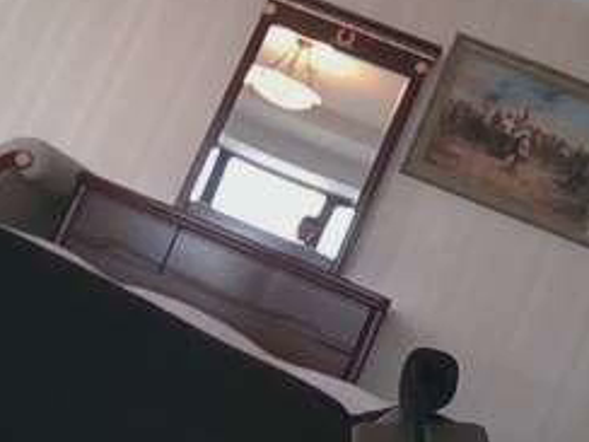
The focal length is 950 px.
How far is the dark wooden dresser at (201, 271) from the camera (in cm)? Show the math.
Real size ≈ 113.6 cm
Edges: (66, 213), (370, 343)
Apparent size = sqrt((370 - 66)^2 + (343 - 213)^2) = 331 px
Depth = focal length * real size / apparent size = 950 * 113.6 / 331 = 326.0 cm
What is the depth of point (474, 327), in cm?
365.0
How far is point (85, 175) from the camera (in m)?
3.284
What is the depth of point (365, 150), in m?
3.727
